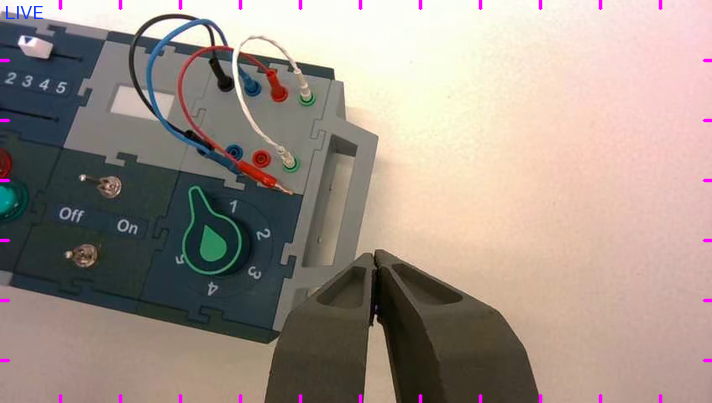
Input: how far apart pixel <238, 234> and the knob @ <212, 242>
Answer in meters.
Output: 0.018 m.
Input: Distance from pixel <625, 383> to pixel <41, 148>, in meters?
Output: 0.534 m.
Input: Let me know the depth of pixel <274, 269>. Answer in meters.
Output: 0.258 m.
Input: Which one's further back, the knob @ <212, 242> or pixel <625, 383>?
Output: Pixel <625, 383>.
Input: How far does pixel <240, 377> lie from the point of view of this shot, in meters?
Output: 0.322 m.
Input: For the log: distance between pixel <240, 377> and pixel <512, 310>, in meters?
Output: 0.257 m.
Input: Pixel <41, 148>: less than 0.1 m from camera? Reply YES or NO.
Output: NO.
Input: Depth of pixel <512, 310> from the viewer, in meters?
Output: 0.332 m.
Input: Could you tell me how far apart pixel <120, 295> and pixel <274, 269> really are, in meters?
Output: 0.113 m.
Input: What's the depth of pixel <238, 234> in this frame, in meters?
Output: 0.244 m.
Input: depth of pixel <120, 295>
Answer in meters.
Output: 0.257 m.
